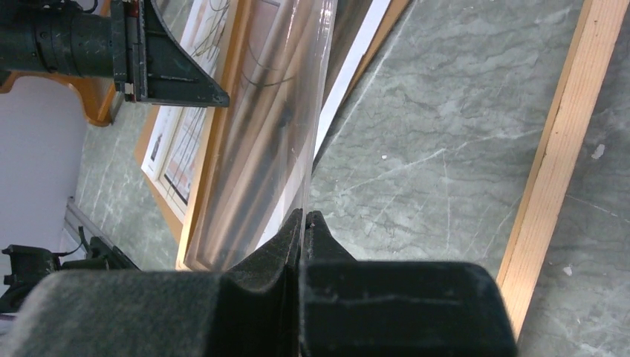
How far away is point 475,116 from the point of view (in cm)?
21.4

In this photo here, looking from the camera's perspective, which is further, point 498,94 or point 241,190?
point 241,190

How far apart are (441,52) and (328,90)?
3.86 inches

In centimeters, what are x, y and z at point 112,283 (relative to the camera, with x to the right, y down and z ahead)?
(-2.1, 1.1, 3.3)

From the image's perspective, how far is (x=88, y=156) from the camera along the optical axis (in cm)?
67.1

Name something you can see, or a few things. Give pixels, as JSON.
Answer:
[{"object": "clear pane", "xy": [297, 126]}]

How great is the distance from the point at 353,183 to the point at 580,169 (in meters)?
0.150

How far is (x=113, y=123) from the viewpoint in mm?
601

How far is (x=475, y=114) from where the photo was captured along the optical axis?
0.215 metres

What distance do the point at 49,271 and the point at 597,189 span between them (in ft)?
2.065

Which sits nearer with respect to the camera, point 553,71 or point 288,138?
point 553,71

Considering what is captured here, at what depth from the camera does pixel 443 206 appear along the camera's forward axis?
0.223 m

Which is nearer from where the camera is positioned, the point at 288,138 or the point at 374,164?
the point at 374,164

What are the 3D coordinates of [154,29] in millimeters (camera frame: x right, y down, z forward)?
(-143, -127, 275)

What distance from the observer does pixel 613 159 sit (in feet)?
0.560

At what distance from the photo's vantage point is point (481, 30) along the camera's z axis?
0.705ft

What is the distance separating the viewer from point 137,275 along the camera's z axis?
33 millimetres

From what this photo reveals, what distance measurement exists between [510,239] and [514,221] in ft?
0.073
